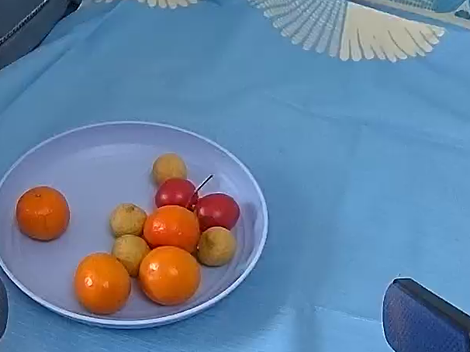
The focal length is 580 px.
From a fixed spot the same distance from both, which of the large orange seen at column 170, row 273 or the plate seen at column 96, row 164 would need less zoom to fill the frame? The plate.
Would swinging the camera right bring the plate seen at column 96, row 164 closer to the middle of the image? No.
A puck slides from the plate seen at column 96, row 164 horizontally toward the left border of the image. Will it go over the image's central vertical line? No.
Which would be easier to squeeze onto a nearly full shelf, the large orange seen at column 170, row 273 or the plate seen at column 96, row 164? The large orange.
